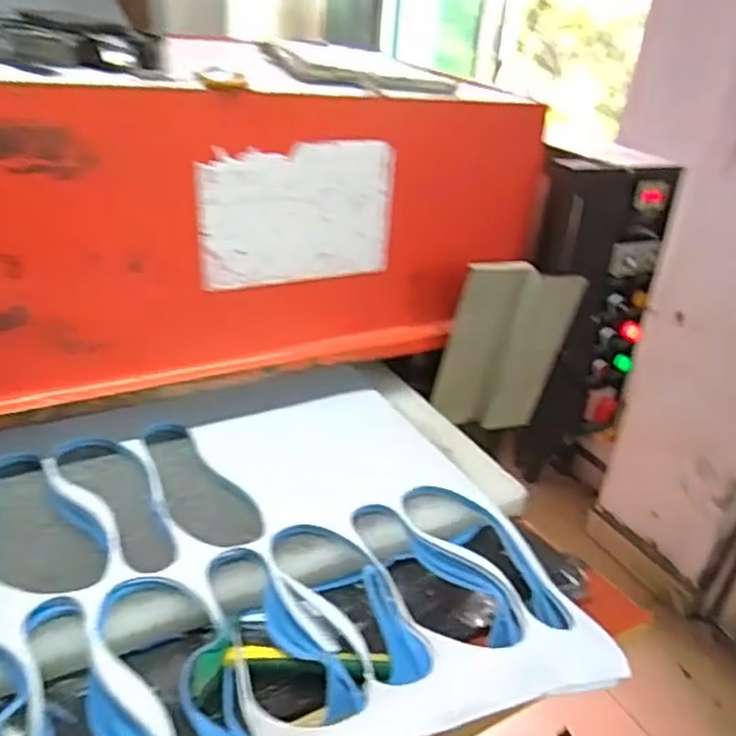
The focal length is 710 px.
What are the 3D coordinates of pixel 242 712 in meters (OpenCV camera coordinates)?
(-0.105, 0.292, 0.595)

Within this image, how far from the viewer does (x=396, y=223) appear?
952 mm

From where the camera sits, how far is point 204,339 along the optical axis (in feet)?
2.912

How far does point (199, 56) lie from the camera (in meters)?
0.881

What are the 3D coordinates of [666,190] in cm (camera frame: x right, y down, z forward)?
(46.4, -27.4, 107.9)

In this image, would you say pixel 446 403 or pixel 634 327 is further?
pixel 634 327

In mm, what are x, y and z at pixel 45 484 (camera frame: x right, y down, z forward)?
(-349, 129, 803)

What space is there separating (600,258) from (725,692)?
1.353 metres

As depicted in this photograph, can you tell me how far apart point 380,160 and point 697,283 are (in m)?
1.247

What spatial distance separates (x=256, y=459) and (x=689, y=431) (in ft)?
4.895

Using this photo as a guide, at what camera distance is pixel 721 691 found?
5.731 ft

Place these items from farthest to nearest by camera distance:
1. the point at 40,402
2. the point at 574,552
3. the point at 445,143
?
the point at 574,552
the point at 445,143
the point at 40,402

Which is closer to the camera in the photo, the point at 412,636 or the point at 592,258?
the point at 412,636

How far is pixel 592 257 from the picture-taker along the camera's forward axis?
107.3 centimetres

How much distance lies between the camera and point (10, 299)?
29.97 inches

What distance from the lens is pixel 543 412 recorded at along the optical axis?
3.816ft

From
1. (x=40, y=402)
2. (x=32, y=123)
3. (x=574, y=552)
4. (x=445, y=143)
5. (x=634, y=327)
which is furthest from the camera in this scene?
(x=574, y=552)

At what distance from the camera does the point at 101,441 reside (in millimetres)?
880

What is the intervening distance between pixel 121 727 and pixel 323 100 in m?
0.659

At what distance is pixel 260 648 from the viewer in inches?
25.55

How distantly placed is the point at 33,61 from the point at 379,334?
496mm

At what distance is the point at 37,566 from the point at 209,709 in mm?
233

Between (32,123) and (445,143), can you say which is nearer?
(32,123)
